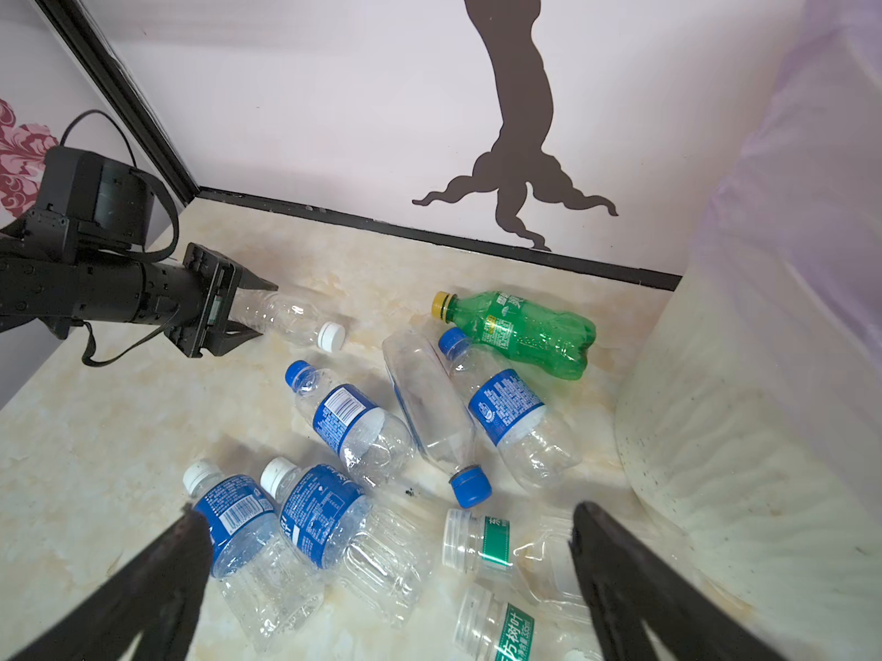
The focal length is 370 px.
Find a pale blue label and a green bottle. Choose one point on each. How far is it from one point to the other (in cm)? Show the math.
Pale blue label: pixel (506, 397), depth ≈ 32.1 cm
Green bottle: pixel (539, 336), depth ≈ 35.4 cm
Offset across the image ≈ 6.4 cm
Depth offset = 35.4 − 32.1 = 3.3 cm
Total distance = √(offset across the image² + depth offset²) = √(6.4² + 3.3²) = 7.2 cm
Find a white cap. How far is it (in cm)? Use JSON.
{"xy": [333, 334], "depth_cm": 43.7}
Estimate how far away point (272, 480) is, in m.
0.33
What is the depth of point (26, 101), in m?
0.49
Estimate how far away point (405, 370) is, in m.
0.36
